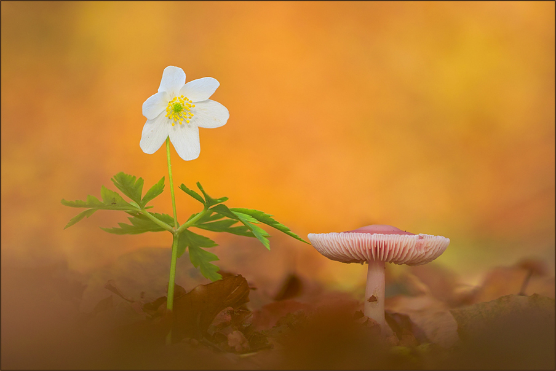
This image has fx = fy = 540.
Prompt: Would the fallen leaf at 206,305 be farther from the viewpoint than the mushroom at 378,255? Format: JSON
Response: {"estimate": false}

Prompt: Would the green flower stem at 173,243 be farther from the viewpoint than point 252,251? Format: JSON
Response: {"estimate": false}

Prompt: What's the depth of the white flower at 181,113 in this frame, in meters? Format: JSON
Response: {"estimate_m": 0.203}

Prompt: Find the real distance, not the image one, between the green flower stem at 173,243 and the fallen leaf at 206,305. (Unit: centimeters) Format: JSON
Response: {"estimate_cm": 2.6}

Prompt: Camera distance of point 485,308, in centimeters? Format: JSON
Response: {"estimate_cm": 19.1}

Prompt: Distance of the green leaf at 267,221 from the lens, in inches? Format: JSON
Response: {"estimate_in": 7.4}

